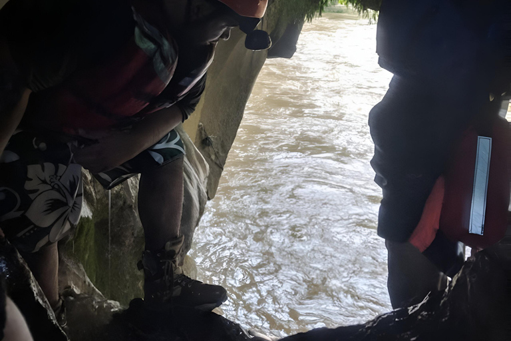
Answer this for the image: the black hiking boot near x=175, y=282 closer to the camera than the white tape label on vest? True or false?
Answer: false
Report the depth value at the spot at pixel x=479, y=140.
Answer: approximately 2.25 m
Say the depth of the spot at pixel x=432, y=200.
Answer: approximately 2.42 m
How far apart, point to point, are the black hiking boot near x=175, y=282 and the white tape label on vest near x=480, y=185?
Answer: approximately 1.18 m
